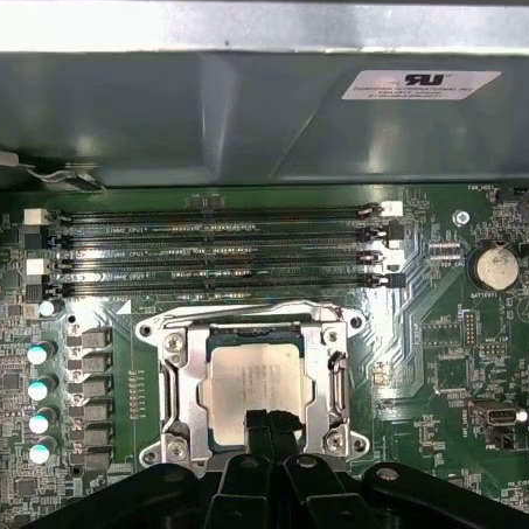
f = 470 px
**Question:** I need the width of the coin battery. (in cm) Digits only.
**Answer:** 2.3

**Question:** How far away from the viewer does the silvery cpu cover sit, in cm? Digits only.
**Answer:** 19.9

